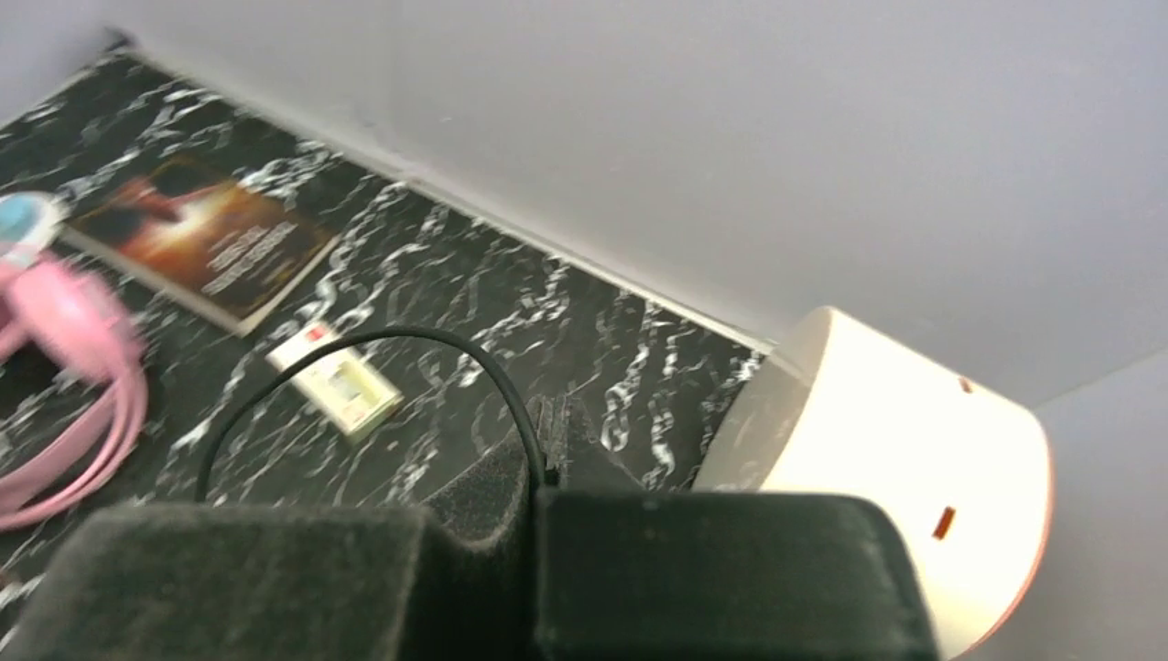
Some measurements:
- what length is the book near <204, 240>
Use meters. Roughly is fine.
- It's 0.22 meters long.
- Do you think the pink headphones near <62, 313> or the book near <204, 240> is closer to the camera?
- I'd say the pink headphones.
